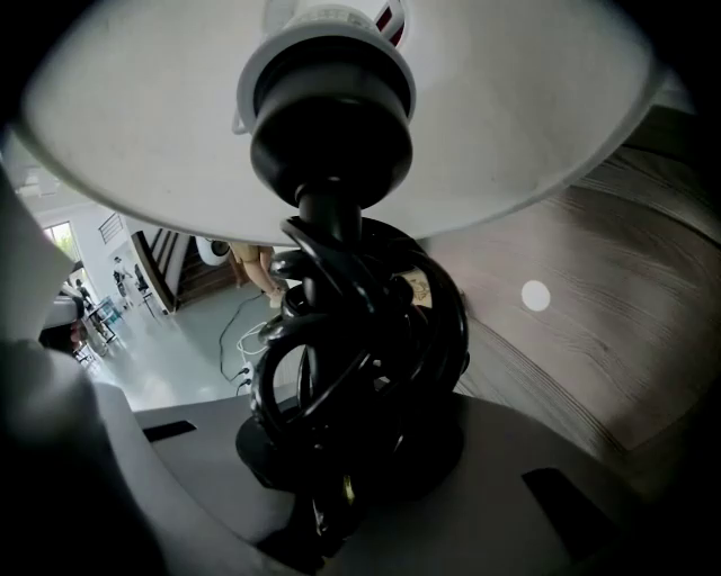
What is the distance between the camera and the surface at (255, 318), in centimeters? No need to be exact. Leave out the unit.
128

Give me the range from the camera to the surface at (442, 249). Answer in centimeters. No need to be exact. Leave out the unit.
38

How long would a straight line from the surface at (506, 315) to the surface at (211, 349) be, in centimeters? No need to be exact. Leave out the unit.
166

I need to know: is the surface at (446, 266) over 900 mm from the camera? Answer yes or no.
No.

